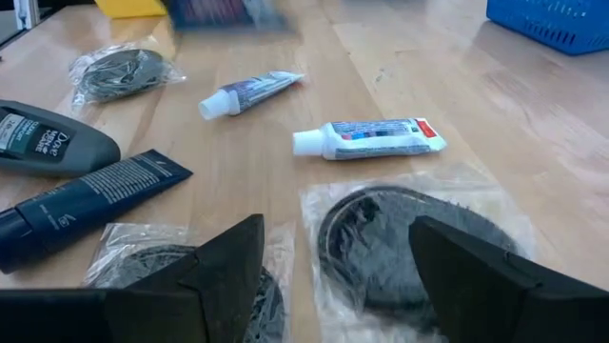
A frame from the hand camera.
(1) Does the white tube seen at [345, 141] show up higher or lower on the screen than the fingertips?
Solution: higher
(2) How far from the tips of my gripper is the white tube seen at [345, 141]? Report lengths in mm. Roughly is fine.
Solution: 100 millimetres
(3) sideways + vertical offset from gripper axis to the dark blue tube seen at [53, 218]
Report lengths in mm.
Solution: left: 140 millimetres and down: 20 millimetres
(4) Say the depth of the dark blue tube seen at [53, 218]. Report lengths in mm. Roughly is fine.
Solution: 157 millimetres
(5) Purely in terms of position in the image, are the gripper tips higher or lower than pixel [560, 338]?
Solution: higher
